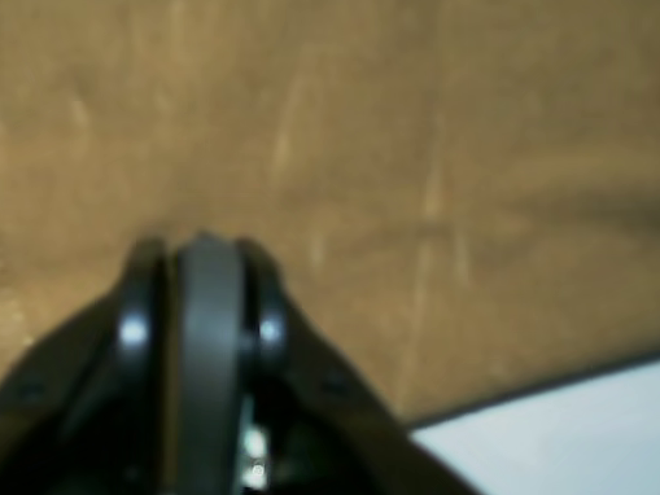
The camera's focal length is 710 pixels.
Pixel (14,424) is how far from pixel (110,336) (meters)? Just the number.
0.022
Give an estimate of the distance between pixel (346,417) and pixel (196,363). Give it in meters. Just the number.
0.023
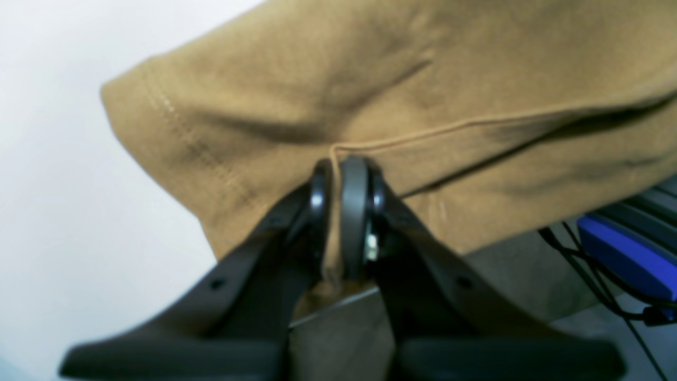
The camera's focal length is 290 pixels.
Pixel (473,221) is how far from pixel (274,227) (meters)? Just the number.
0.100
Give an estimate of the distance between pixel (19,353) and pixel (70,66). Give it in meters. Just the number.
0.163
